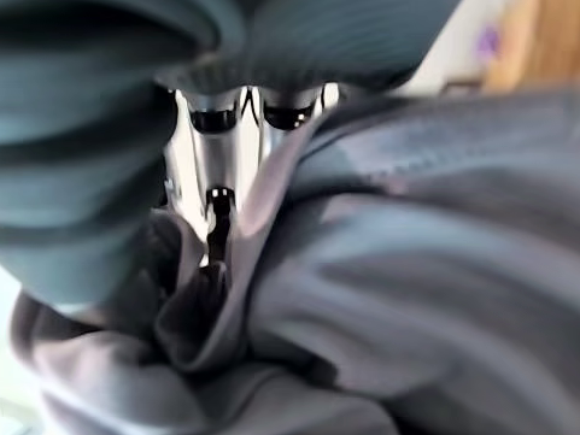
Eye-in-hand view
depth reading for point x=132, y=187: 66 mm
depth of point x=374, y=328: 76 mm
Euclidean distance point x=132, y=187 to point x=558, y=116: 74 mm
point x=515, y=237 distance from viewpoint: 73 mm
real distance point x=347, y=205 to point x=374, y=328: 25 mm
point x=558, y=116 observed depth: 74 mm
